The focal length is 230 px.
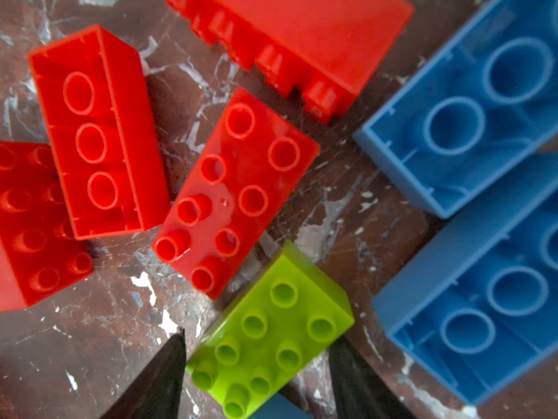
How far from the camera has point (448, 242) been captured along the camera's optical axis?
0.259 feet

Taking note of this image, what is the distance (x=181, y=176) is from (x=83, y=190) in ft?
0.121

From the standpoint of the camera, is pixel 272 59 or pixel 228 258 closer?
pixel 272 59

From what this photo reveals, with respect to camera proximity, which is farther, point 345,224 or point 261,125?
point 345,224

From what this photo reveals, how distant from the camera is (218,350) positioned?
0.286ft

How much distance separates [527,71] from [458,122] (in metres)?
0.016

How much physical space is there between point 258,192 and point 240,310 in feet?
0.136

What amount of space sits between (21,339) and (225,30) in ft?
0.656

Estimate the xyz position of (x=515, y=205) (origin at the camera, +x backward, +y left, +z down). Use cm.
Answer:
(-6.8, -6.1, -0.1)

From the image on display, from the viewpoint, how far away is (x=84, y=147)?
77mm

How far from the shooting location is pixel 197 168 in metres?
0.077

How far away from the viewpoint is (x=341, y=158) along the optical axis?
0.090 metres

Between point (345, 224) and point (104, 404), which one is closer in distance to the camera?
point (345, 224)

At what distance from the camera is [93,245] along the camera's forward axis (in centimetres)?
11.1

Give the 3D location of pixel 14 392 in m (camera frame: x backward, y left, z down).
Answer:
(-0.138, 0.177, 0.114)

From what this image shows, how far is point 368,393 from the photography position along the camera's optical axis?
68mm

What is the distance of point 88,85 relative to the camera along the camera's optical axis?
0.251ft

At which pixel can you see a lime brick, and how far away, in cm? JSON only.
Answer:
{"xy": [272, 327], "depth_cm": 8.5}
